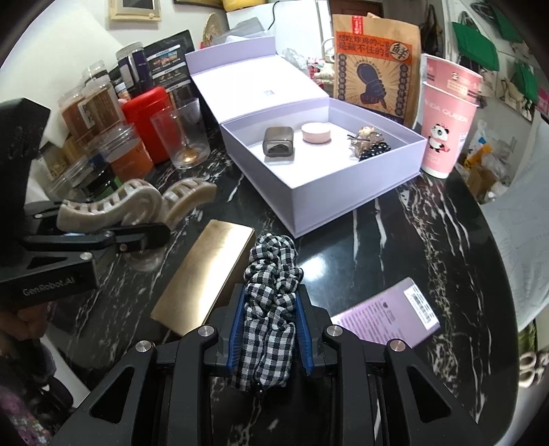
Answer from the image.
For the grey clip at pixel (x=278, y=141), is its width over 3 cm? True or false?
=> True
